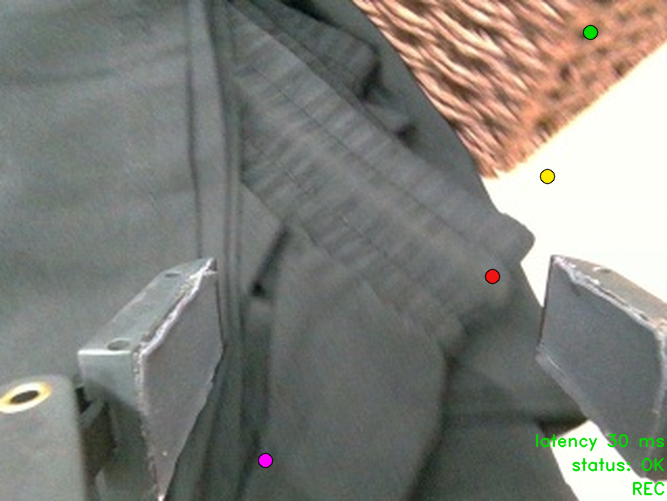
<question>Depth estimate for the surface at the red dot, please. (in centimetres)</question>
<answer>~12.2 centimetres</answer>
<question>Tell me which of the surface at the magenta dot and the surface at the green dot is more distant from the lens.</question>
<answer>the surface at the green dot</answer>
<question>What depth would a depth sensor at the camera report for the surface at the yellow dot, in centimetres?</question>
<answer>~17.5 centimetres</answer>
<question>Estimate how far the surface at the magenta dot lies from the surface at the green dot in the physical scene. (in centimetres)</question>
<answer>~15.6 centimetres</answer>
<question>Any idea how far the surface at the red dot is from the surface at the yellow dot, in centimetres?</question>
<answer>~7.6 centimetres</answer>
